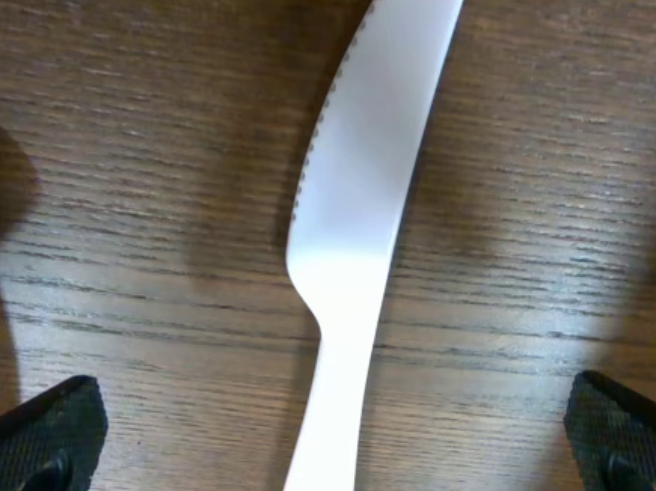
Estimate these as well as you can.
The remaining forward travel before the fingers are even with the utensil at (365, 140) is 21 millimetres.
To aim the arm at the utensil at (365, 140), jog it 6 millimetres to the right and 46 millimetres up.
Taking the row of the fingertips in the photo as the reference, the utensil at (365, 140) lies above it.
